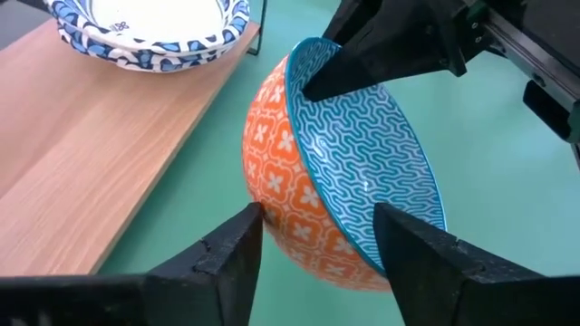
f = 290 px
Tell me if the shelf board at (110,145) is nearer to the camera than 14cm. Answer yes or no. no
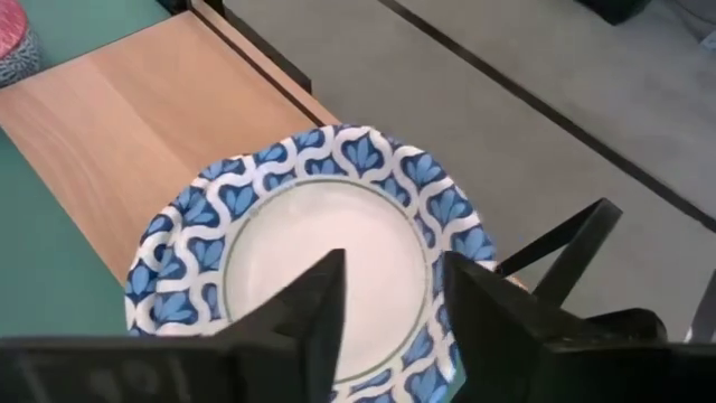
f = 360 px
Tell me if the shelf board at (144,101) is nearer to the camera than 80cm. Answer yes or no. yes
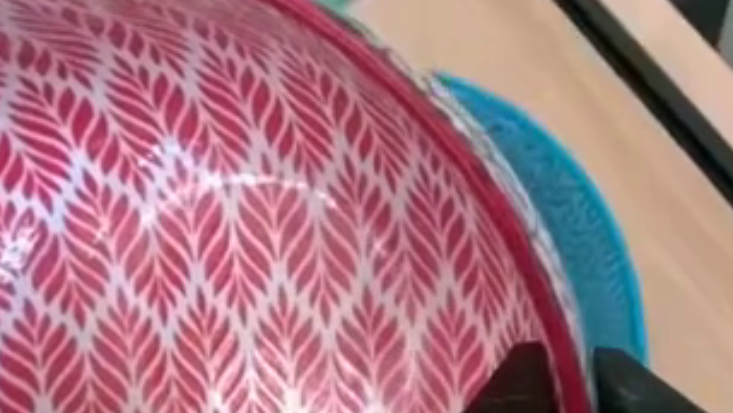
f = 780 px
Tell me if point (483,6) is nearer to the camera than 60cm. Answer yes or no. yes
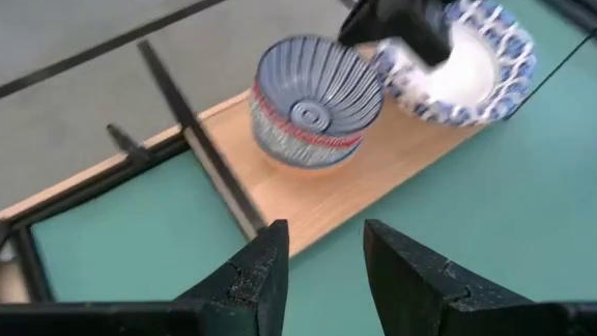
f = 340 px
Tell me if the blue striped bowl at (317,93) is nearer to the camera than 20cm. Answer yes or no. no
